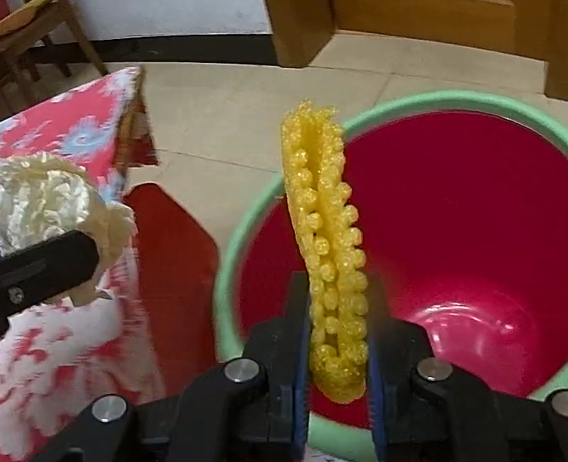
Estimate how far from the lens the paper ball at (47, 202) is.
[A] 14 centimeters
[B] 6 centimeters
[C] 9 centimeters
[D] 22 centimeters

[A]

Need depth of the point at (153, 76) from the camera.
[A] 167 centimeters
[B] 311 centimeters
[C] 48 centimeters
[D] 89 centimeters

[A]

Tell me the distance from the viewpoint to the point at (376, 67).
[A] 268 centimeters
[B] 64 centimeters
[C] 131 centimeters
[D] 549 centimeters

[C]

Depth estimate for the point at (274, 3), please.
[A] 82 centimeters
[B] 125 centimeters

[B]

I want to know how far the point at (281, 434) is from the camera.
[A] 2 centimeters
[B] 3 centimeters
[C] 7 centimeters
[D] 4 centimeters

[C]

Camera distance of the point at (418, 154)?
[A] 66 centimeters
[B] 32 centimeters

[B]

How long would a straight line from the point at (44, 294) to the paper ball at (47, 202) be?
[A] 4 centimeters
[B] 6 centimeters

[A]

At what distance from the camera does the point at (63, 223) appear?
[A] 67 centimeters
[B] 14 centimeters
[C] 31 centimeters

[B]

